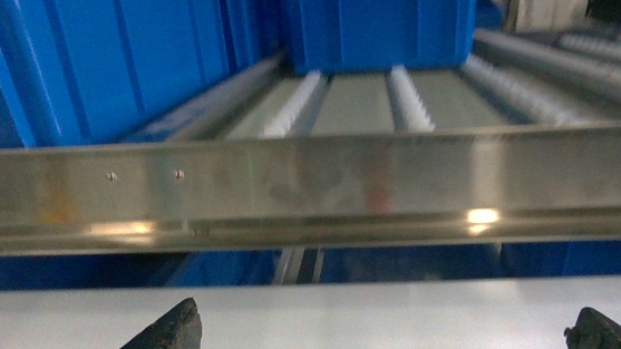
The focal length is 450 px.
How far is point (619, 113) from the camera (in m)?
0.514
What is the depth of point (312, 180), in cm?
36.3
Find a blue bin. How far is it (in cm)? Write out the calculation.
Position in the image: (419, 15)
Edge pixels: (287, 21), (474, 11)
Size in the image = √((474 - 287)² + (21 - 11)²) = 187 px
Actual size ≈ 33.3 cm
Depth = focal length · actual size / size in the image = 450 · 33.3 / 187 = 80.1 cm
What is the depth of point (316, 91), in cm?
70.5
